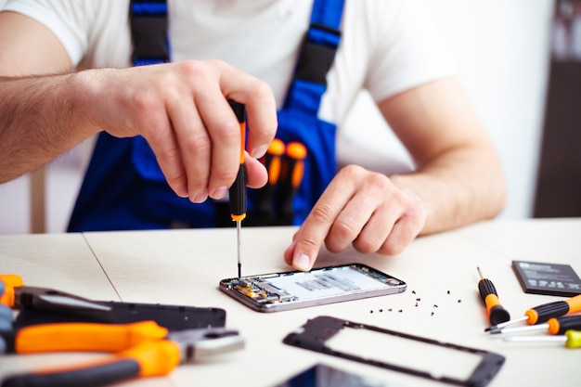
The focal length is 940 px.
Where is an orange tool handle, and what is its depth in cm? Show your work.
Location: (84, 336)
Edge pixels: (16, 340), (166, 332)
Apparent size = sqrt((166 - 16)^2 + (340 - 332)^2) = 150 px
Physical size: about 8.8 cm
Distance from the camera = focal length * physical size / apparent size = 940 * 8.8 / 150 = 55.1 cm
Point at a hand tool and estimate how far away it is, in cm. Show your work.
Location: (239, 185)
Edge pixels: (238, 276), (239, 103)
Apparent size = sqrt((239 - 238)^2 + (276 - 103)^2) = 173 px
Physical size: about 12.3 cm
Distance from the camera = focal length * physical size / apparent size = 940 * 12.3 / 173 = 66.8 cm
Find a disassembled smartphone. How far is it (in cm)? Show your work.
Location: (310, 288)
Edge pixels: (221, 290), (403, 282)
Apparent size = sqrt((403 - 221)^2 + (290 - 282)^2) = 182 px
Physical size: about 13.1 cm
Distance from the camera = focal length * physical size / apparent size = 940 * 13.1 / 182 = 67.7 cm
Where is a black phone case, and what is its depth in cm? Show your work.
Location: (129, 315)
Edge pixels: (18, 315), (224, 315)
Apparent size = 224 - 18 = 206 px
Physical size: about 13.1 cm
Distance from the camera = focal length * physical size / apparent size = 940 * 13.1 / 206 = 59.8 cm
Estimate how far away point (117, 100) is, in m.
0.644
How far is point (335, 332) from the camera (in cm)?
60.8
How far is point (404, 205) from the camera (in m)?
0.783
